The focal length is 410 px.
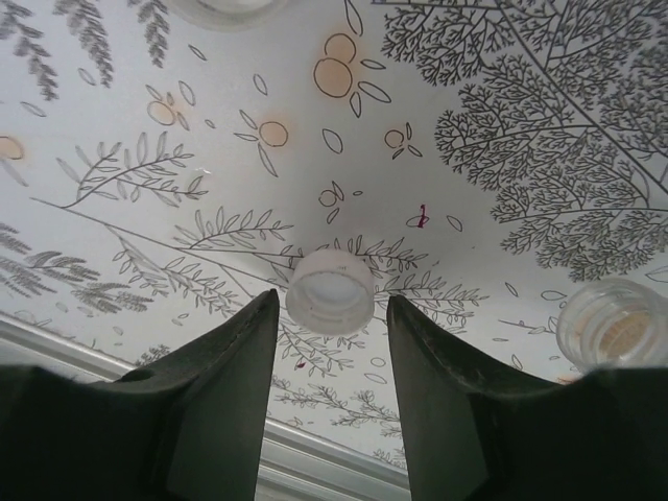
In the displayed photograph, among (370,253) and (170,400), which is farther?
(370,253)

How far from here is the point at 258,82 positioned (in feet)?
0.38

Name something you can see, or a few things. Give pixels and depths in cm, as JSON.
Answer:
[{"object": "white cap", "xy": [330, 292], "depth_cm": 14.5}]

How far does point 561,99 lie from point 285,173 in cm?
8.1

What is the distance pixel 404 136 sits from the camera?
0.12 m

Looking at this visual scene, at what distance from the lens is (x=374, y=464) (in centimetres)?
23.2

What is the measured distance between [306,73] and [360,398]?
146mm

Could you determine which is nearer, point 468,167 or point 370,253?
point 468,167

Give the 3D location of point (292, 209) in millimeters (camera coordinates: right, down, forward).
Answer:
(-14, -13, 138)

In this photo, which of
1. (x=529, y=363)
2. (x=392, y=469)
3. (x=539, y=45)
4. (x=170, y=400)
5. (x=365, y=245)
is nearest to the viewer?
(x=170, y=400)

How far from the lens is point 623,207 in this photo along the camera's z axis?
0.13m

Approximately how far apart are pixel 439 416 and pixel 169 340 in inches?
5.68

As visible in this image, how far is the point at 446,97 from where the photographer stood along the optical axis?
11.2cm

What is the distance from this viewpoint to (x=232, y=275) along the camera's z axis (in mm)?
157

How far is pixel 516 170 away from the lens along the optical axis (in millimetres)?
123

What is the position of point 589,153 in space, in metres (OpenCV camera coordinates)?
(0.073, -0.027, 0.118)

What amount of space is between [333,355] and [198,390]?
0.385 ft

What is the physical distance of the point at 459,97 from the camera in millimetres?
112
